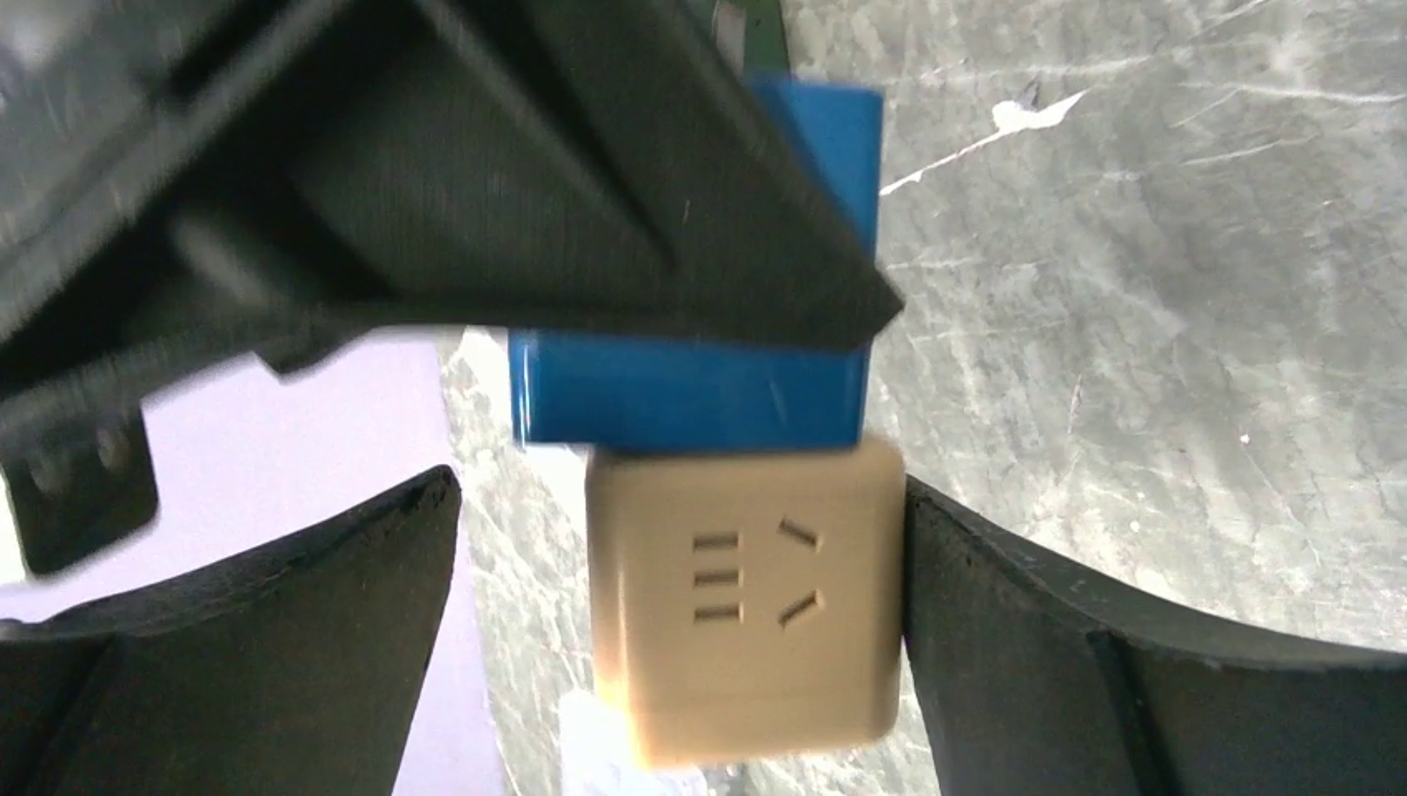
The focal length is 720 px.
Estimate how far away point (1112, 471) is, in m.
0.248
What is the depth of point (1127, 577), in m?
0.247
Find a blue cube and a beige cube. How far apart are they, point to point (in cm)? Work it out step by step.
Blue cube: at (647, 397), depth ≈ 11.4 cm
Beige cube: at (745, 543), depth ≈ 11.9 cm
Gap across the image ≈ 2.9 cm
Depth gap = 11.9 - 11.4 = 0.5 cm
Straight-line distance = √(gap across the image² + depth gap²) = √(2.9² + 0.5²) = 2.9 cm
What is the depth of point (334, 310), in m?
0.087
